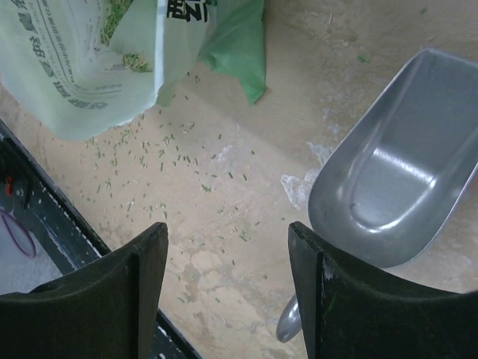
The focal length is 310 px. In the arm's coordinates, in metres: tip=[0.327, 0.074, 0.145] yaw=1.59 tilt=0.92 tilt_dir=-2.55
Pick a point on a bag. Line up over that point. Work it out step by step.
Bag: pixel (72, 63)
Spot straight below the gripper: (303, 198)
Error right in the image ≈ -0.124 m
Error up in the image ≈ 0.092 m
Image right, in the arm's axes = (cos(yaw), sin(yaw)) = (cos(1.59), sin(1.59)) = (-0.019, 1.000)
Image up, in the arm's axes = (-sin(yaw), cos(yaw)) = (-1.000, -0.019)
Move = error right * image right + error up * image up = -0.124 * (-0.019, 1.000) + 0.092 * (-1.000, -0.019) = (-0.090, -0.126) m
Goal = tip + move = (0.327, 0.074) + (-0.090, -0.126) = (0.237, -0.052) m
Distance to move = sqrt((-0.090)^2 + (-0.126)^2) = 0.155 m
Lined up before moving (within 0.02 m)? 0.155 >= 0.02, so no
